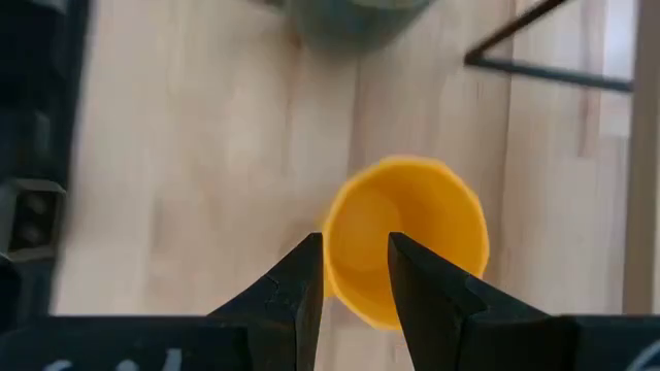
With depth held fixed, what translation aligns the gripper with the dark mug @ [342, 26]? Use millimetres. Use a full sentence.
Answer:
To line the gripper up with the dark mug @ [342, 26], it should move 3 millimeters left and 73 millimeters up.
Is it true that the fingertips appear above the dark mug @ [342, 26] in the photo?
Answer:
No.
